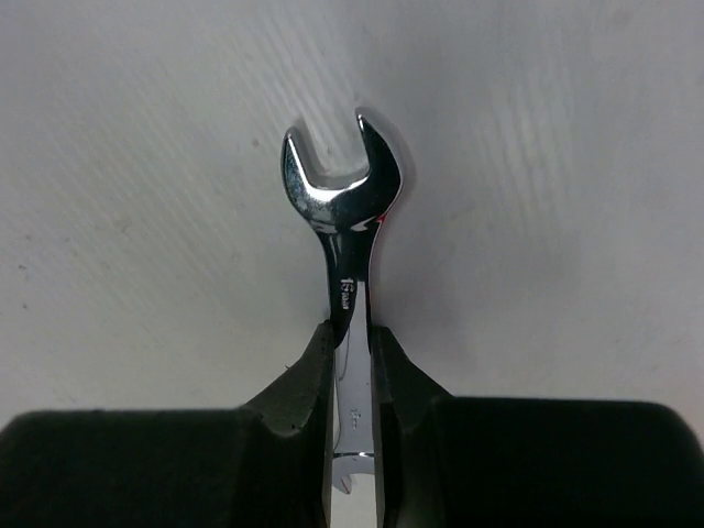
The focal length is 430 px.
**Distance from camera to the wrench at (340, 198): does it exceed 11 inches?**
No.

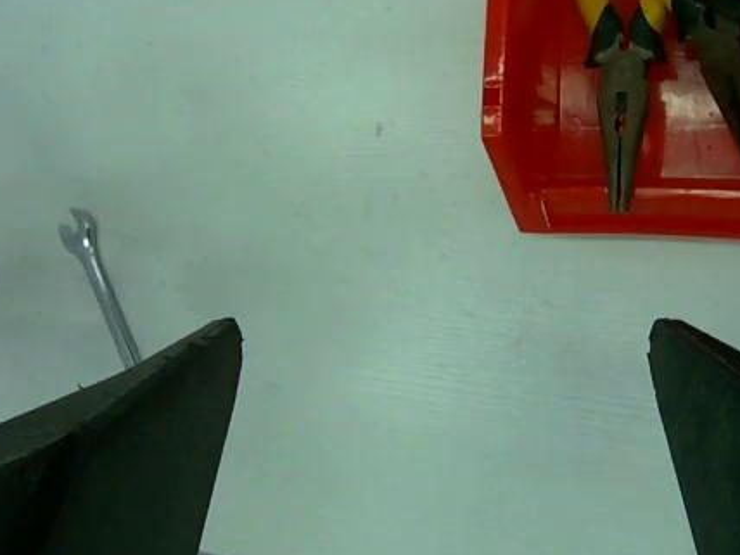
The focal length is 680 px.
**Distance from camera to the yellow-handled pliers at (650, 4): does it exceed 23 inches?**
No.

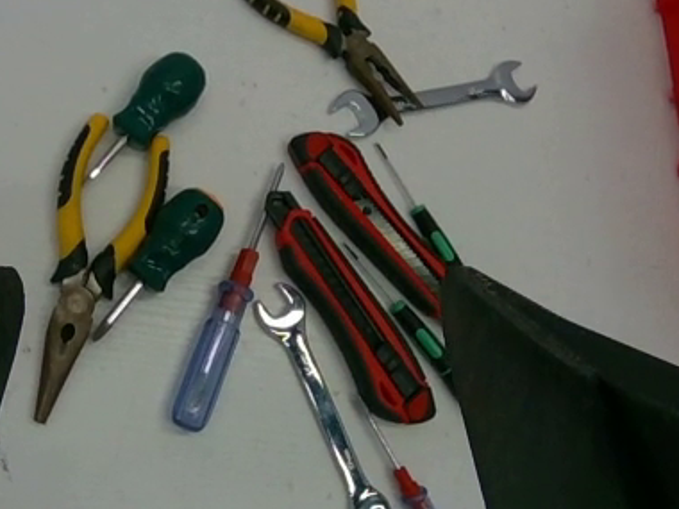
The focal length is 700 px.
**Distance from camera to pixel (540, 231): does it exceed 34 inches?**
No.

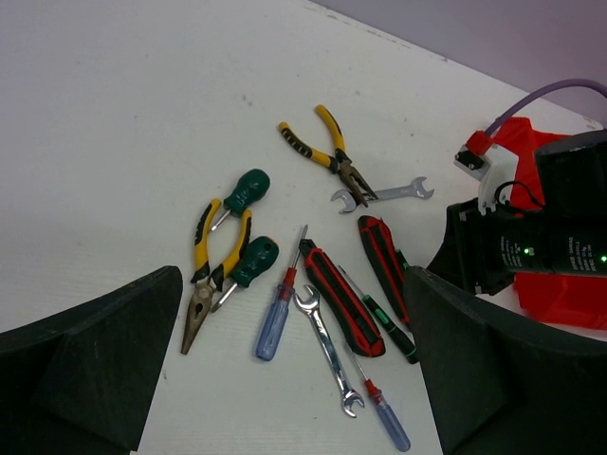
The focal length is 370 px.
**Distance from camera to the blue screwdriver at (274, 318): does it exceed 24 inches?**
No.

